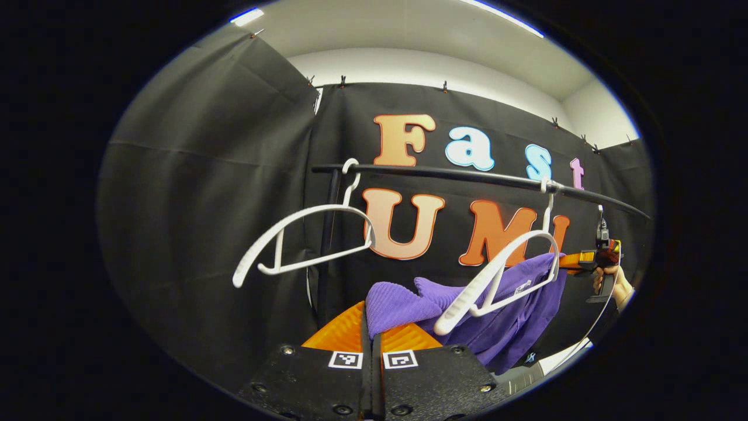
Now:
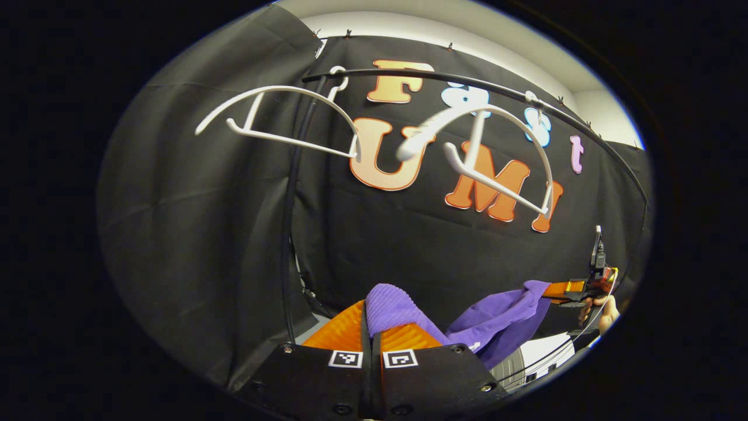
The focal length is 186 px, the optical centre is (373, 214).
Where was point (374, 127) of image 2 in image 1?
[384, 199]
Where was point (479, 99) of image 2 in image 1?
[482, 150]
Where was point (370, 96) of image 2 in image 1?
[376, 162]
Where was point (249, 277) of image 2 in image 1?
[274, 340]
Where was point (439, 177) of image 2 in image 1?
[451, 240]
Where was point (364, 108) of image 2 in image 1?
[372, 178]
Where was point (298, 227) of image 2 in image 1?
[317, 293]
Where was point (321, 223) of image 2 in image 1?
[340, 289]
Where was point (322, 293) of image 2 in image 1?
hidden
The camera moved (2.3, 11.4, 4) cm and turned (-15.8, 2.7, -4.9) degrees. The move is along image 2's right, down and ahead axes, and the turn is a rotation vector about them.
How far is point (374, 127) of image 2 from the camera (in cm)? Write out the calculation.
In image 1: (384, 199)
Lens distortion: too large to triangulate
Depth by eye ≈ 71.7 cm
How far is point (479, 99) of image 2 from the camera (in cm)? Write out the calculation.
In image 1: (482, 150)
Lens distortion: too large to triangulate
Depth by eye ≈ 57.2 cm
